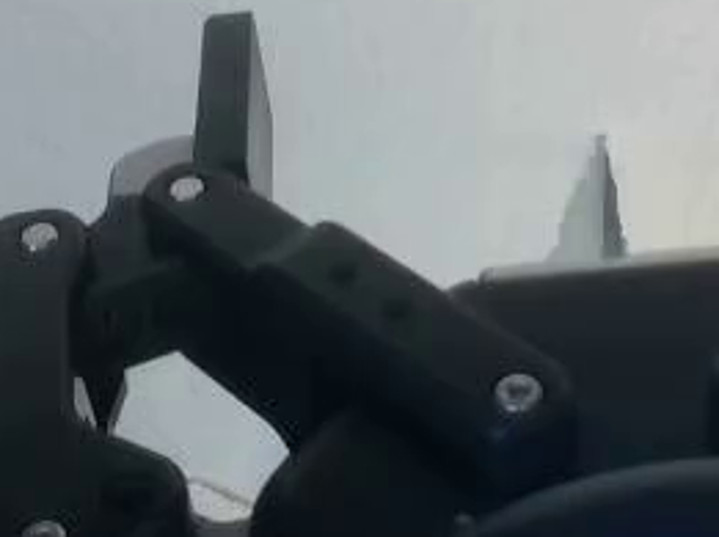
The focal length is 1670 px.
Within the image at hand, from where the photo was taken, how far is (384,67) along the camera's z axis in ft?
2.197

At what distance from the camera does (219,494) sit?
2.876 feet

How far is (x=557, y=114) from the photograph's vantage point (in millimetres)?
687

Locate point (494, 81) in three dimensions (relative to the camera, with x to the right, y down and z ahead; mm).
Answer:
(55, -76, 675)

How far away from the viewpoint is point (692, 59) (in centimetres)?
66.6

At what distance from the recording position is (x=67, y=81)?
0.678m

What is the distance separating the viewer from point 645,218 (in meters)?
0.730

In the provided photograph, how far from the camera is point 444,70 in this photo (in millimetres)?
671

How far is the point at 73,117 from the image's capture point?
691mm

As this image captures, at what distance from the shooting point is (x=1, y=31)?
66.0 centimetres
